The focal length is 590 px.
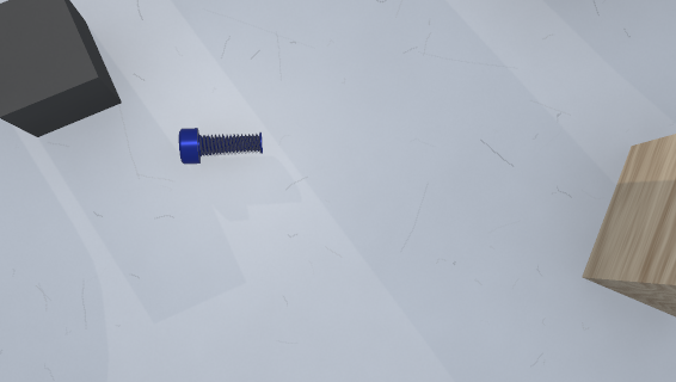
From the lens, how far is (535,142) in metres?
0.229

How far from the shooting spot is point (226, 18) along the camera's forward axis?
21.7 centimetres

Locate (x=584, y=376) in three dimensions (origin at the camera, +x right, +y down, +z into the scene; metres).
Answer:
(0.092, 0.070, 0.223)

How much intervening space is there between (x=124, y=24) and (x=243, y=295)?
10.6 cm

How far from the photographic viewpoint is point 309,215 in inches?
8.44

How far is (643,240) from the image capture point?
20.0 centimetres

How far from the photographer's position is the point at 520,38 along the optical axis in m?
0.232

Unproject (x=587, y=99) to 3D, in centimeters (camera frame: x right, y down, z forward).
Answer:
(9.4, -3.4, 23.4)

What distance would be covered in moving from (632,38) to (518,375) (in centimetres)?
13.6

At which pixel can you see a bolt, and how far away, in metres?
(214, 145), 0.203 metres

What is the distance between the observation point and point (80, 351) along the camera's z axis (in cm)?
19.8

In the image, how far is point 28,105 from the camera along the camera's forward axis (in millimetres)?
174

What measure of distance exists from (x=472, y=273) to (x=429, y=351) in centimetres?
3.3

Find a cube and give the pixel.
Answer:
(38, 61)

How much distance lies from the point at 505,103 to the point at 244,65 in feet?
0.324

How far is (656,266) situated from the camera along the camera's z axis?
0.188 metres
